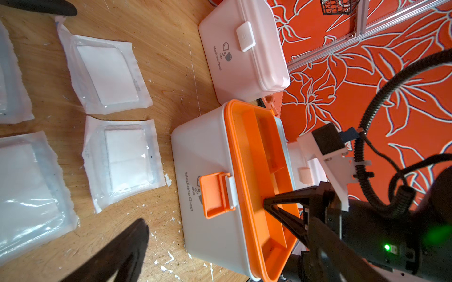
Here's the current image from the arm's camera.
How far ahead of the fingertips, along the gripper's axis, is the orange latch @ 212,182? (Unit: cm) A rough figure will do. About 8 centimeters along the axis.
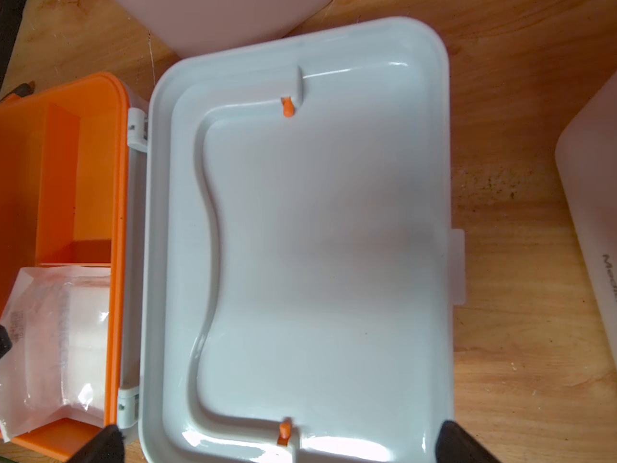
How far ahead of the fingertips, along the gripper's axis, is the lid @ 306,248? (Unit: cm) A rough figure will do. About 10 centimeters along the axis.
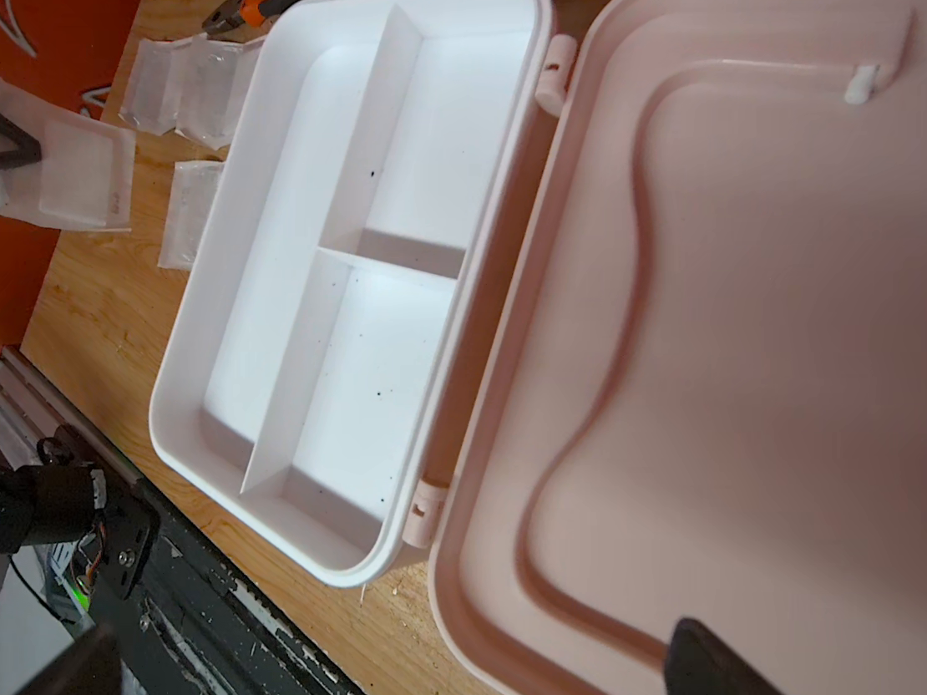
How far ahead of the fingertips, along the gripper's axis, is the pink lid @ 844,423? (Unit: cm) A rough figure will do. About 7 centimeters along the axis.
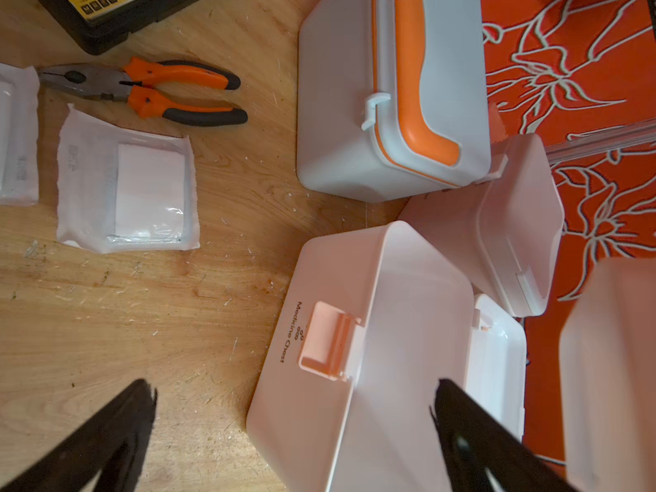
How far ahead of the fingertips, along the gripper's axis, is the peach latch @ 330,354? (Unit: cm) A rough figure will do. About 8 centimeters along the axis.
